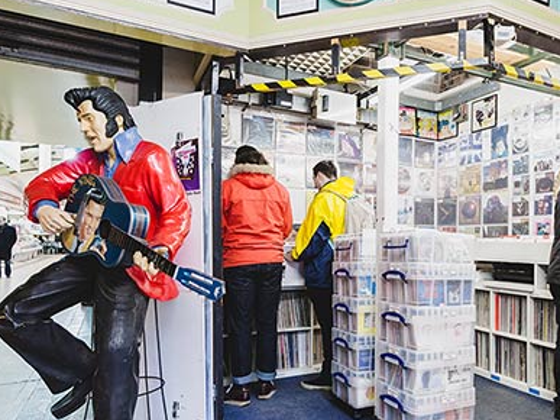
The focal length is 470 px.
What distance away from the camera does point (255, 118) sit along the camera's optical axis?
14.0ft

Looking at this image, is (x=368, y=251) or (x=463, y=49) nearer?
(x=463, y=49)

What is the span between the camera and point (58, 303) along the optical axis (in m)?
2.24

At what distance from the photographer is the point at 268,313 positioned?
3484mm

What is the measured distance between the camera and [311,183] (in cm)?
449

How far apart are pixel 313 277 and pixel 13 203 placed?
2331cm

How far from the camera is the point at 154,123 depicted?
2.86 m

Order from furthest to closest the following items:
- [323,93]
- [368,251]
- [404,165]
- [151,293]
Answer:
[404,165] > [323,93] > [368,251] > [151,293]

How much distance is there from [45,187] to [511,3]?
2361 mm

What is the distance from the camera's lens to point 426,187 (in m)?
5.51

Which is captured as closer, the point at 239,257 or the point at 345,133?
the point at 239,257

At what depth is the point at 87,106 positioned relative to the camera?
2.19m

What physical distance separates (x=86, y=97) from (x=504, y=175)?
4.04 meters

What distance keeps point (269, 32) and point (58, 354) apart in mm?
1894

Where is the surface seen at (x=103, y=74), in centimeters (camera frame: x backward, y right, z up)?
(-297, -104, 80)

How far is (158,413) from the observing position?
275 centimetres

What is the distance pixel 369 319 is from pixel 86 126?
199 centimetres

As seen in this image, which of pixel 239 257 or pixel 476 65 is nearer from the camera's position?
pixel 476 65

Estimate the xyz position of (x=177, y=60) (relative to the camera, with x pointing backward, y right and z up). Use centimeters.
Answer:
(-319, -65, 97)

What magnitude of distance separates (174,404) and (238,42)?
202 cm

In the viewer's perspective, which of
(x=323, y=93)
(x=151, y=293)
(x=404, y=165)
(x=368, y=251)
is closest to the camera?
(x=151, y=293)

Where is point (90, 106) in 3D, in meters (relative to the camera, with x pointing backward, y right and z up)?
(-2.18, -0.82, 0.45)

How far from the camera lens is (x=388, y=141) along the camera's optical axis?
9.63 ft
